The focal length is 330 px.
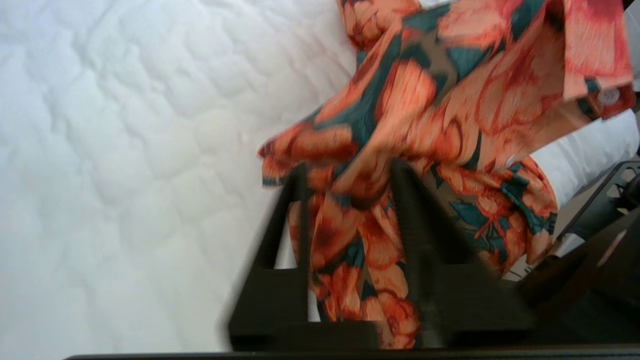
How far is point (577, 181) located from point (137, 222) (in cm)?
66.1

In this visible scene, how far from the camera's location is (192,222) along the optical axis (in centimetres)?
40.5

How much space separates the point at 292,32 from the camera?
503 mm

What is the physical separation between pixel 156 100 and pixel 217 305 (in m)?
0.29

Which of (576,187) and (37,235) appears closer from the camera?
(37,235)

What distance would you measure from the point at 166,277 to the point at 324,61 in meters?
0.37

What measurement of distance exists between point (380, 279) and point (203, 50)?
413mm

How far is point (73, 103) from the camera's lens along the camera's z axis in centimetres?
43.5

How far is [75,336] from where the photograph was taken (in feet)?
1.16

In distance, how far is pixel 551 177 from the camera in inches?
19.89

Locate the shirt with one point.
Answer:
(449, 99)

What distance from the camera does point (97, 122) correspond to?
431 millimetres

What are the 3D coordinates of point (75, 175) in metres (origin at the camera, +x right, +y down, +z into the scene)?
(-0.310, -0.010, 0.405)

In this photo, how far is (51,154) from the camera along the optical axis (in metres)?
0.41

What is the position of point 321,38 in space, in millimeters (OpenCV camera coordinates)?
(1, -226, 503)

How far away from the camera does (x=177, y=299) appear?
0.38 meters
